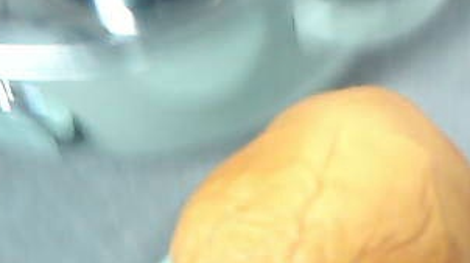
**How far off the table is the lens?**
13.4 inches.

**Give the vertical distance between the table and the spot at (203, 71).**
4.3 inches.

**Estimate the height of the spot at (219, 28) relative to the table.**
5.2 inches.

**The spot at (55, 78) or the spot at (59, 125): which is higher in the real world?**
The spot at (55, 78).

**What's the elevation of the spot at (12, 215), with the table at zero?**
0.0 inches.

